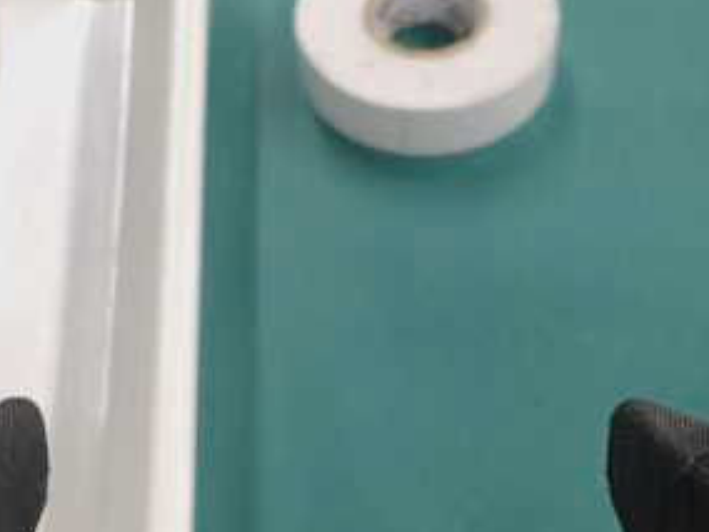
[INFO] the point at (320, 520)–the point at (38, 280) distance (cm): 10.5
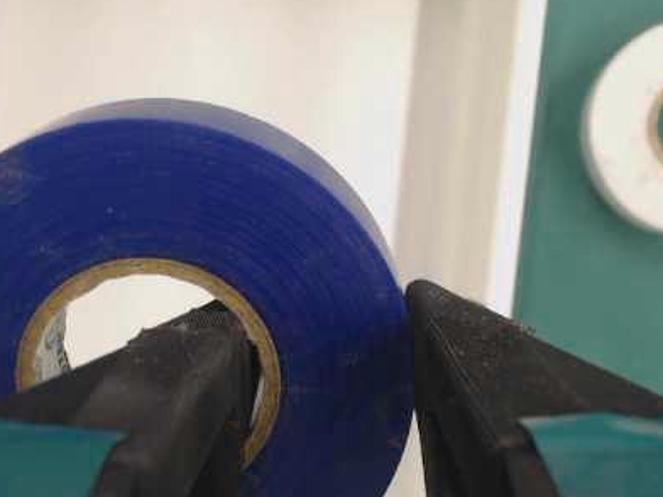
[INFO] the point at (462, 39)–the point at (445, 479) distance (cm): 29.3
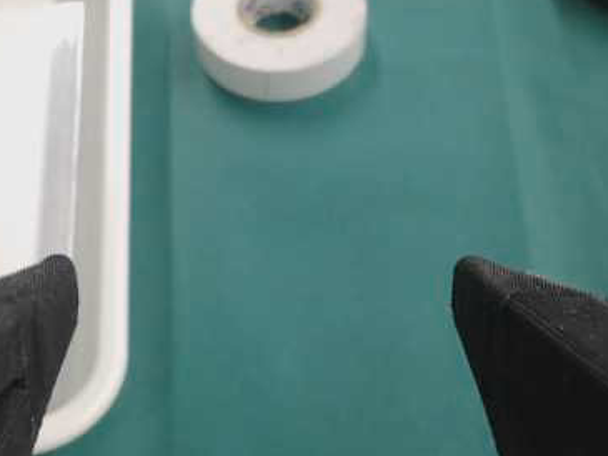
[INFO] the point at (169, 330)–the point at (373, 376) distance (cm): 7.7
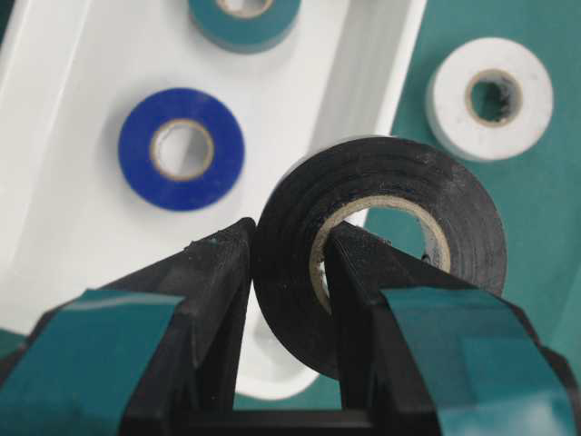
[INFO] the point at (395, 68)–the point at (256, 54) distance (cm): 9.0
